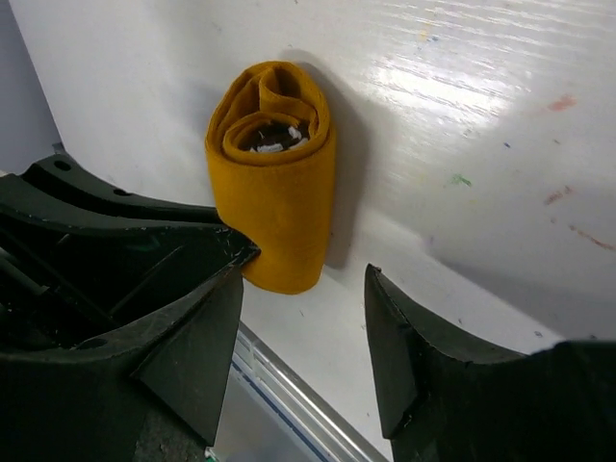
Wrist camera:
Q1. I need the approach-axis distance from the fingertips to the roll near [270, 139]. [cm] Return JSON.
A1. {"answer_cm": 5.3}

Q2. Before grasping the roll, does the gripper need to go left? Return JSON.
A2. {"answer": true}

